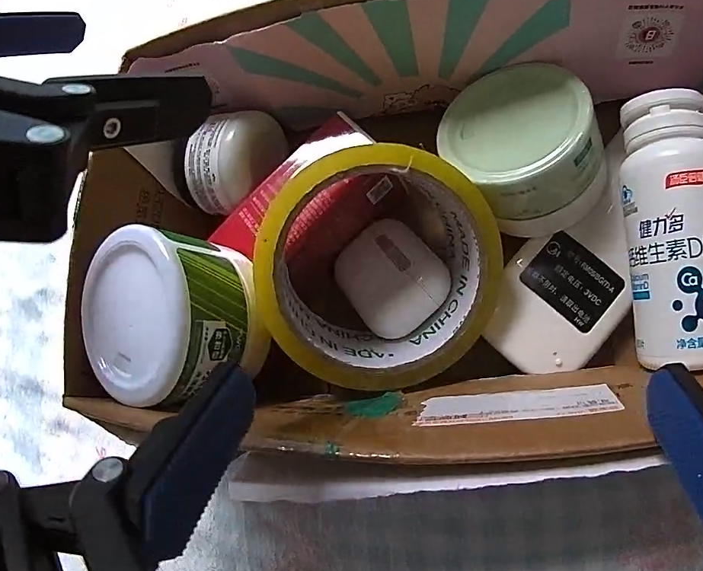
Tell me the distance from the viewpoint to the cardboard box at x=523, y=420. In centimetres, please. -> 12.1
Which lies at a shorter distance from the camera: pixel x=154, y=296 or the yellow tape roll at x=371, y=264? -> pixel x=154, y=296
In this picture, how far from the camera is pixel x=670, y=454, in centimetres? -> 8.2
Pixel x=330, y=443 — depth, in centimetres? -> 12.3
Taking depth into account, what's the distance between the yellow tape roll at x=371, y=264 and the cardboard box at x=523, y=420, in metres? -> 0.100
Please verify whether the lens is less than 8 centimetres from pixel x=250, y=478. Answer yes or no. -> No
